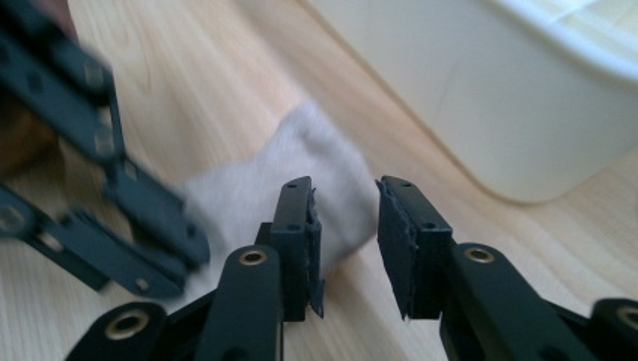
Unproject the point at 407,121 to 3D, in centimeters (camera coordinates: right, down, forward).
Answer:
(4.6, -3.1, 17.1)

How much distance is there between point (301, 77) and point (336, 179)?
11.2 centimetres

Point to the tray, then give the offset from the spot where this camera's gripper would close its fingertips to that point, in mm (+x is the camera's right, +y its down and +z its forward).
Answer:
(482,97), offset (52, -37, 8)

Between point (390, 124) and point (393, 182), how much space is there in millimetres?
87

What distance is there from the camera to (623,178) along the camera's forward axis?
15.2 centimetres

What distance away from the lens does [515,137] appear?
0.382 feet

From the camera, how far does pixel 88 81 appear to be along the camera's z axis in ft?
0.312

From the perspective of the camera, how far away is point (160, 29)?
21.4cm

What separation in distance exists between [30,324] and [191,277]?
7.4cm

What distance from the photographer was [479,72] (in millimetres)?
116

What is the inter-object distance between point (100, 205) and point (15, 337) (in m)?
0.056

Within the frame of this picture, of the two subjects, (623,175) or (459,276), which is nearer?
(459,276)

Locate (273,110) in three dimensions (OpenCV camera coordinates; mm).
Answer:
(-24, -38, 176)

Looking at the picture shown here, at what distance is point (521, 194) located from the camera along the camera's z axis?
134 mm

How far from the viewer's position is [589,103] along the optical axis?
0.290 feet

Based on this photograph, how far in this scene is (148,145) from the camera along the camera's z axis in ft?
0.542

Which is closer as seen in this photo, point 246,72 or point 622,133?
point 622,133

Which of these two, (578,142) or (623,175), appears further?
(623,175)
